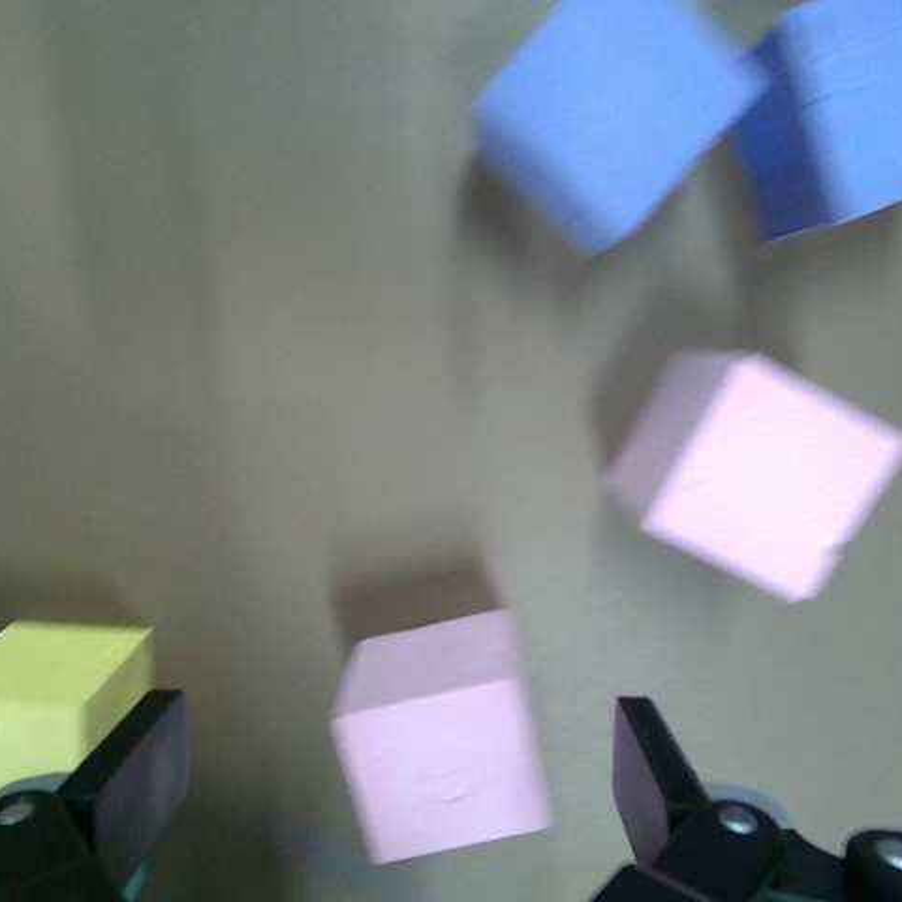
If the yellow block at (38, 696) were moved halfway toward the pink block at (748, 468), would it then be left of the pink block at (748, 468) in the camera's view?

yes

Filling the blank in 'the yellow block at (38, 696) is to the ___ of the pink block at (748, 468)', which word makes it true, right or left?

left

If the image is revealed gradually from the bottom up, which of the yellow block at (38, 696) or the pink block at (748, 468) appears first?

the yellow block

